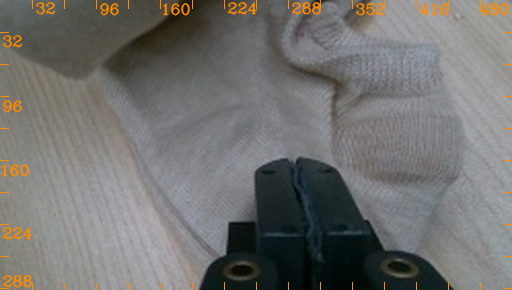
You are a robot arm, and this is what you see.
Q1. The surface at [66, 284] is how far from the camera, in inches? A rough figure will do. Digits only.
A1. 5

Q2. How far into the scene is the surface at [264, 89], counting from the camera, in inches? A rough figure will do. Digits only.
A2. 5

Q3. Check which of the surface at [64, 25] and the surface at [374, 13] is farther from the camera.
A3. surface at [374, 13]

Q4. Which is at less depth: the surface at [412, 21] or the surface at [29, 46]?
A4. surface at [29, 46]

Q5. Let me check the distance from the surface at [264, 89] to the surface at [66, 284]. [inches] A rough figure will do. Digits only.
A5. 3

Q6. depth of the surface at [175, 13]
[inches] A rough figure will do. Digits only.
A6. 5

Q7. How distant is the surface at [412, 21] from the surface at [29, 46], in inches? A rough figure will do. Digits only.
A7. 4

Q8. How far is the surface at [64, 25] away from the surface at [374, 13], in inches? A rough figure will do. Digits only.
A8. 3

